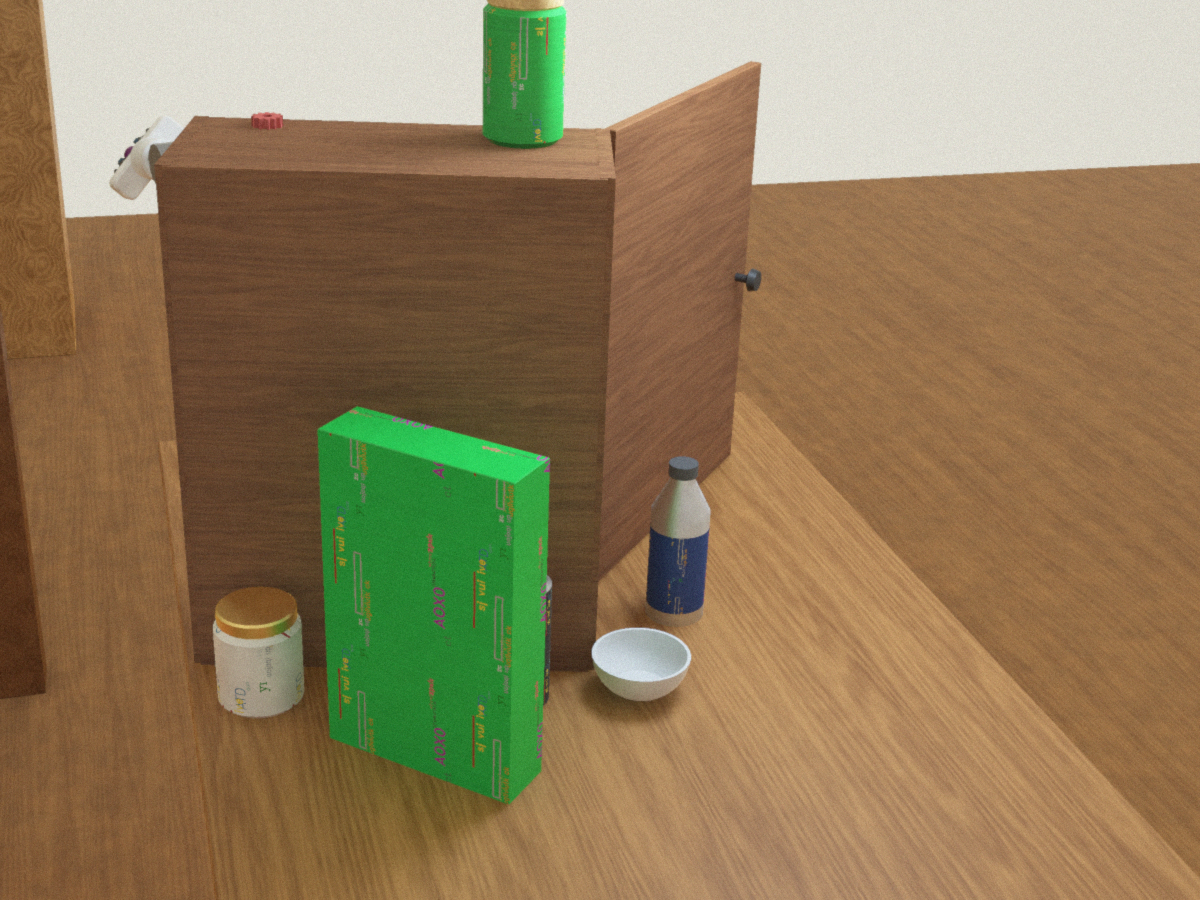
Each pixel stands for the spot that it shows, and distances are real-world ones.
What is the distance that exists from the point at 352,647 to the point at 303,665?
183 mm

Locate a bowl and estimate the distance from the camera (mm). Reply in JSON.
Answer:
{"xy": [640, 662], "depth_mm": 1616}

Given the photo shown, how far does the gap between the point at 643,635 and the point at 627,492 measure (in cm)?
22.1

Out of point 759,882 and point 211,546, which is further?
point 211,546

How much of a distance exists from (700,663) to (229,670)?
0.46 meters

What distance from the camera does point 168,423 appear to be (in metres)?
4.32

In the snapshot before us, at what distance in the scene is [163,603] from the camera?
3.49 meters

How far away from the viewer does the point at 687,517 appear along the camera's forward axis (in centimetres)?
164.7

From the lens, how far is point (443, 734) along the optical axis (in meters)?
1.43

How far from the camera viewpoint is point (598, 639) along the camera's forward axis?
159.6cm

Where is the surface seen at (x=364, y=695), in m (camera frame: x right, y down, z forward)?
(-0.210, 0.219, 1.455)

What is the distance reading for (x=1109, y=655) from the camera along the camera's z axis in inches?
135.53

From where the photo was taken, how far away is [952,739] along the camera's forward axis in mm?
1534

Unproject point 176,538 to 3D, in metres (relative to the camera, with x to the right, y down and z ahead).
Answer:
(-0.476, 0.099, 1.829)

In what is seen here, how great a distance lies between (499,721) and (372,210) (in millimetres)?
453

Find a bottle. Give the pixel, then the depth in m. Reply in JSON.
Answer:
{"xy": [678, 548], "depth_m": 1.659}

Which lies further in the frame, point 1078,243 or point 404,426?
point 1078,243

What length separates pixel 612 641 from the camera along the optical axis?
1609mm
